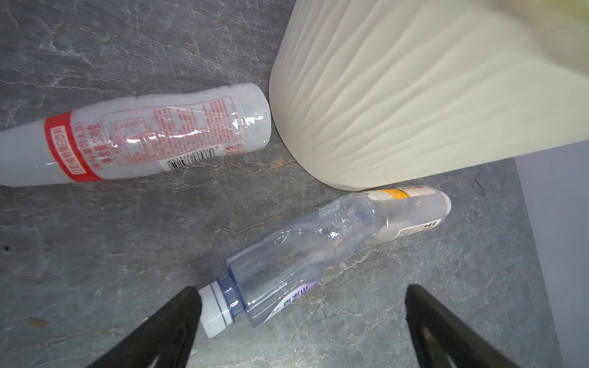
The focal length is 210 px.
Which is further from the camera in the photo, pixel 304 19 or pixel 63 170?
pixel 304 19

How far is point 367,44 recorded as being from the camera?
125 millimetres

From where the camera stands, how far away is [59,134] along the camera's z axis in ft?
0.417

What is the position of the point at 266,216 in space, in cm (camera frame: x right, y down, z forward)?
(-3.4, 3.6, 22.1)

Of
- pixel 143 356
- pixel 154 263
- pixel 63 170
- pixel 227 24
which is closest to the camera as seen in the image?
pixel 143 356

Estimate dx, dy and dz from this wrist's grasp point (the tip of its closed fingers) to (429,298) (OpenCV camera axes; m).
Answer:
(0.053, -0.007, -0.011)

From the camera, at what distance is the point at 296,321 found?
210 mm

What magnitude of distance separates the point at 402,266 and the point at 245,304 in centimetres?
23.5

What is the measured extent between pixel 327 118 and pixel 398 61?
7.3 cm

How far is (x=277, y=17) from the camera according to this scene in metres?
0.295

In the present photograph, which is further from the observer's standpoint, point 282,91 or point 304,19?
point 282,91

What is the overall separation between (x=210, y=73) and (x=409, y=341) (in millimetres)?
390

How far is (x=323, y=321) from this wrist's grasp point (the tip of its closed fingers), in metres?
0.158

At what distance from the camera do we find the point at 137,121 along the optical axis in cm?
13.8

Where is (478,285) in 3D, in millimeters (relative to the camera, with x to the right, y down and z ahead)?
(315, 172, 362)

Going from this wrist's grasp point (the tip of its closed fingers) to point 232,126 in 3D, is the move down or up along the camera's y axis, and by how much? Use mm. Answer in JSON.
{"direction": "up", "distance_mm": 91}

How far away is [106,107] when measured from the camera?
0.138 meters

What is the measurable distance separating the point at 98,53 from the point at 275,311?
10.27 inches

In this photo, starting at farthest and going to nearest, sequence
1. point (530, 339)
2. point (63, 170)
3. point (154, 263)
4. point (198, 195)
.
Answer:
point (530, 339) → point (198, 195) → point (154, 263) → point (63, 170)

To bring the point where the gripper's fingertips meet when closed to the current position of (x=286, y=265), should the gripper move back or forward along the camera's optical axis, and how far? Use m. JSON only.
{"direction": "forward", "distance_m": 0.069}

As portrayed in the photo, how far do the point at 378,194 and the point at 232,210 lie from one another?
159 millimetres

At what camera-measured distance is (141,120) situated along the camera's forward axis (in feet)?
0.457

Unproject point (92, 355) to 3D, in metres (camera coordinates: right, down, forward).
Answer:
(-0.143, 0.113, 0.143)

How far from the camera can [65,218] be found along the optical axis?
153 mm

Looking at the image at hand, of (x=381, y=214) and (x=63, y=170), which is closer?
(x=63, y=170)

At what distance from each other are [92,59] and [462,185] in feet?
1.882

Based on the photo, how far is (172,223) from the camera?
181 millimetres
